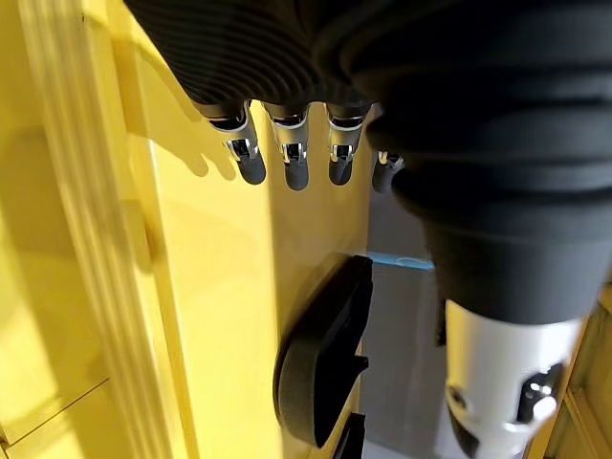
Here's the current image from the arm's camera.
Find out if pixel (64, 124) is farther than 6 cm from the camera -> Yes
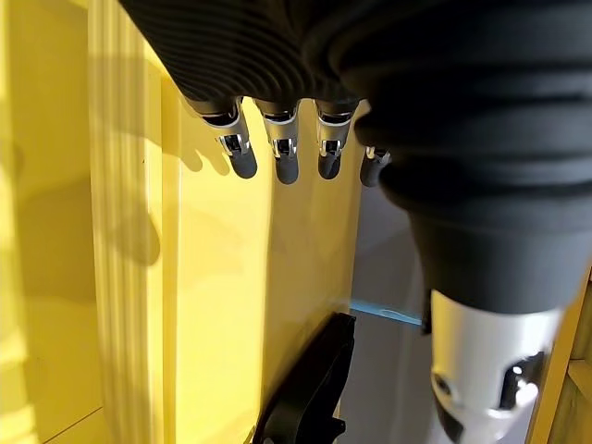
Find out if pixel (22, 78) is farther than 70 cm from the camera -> No
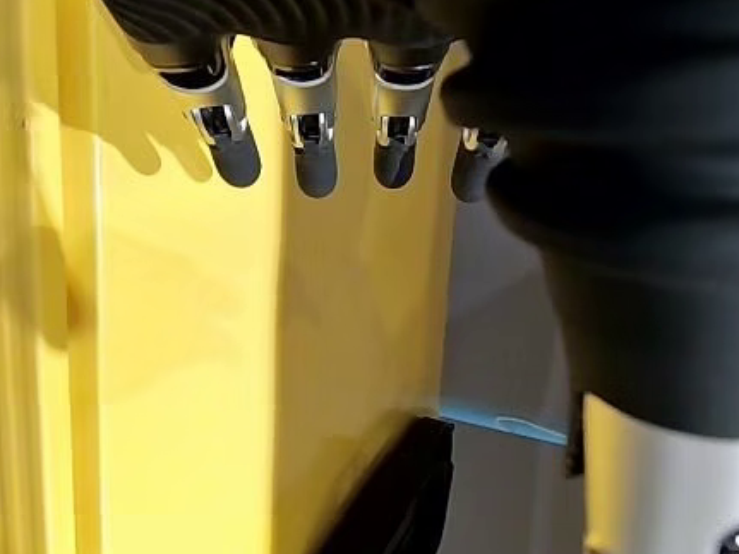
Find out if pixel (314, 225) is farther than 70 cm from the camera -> No
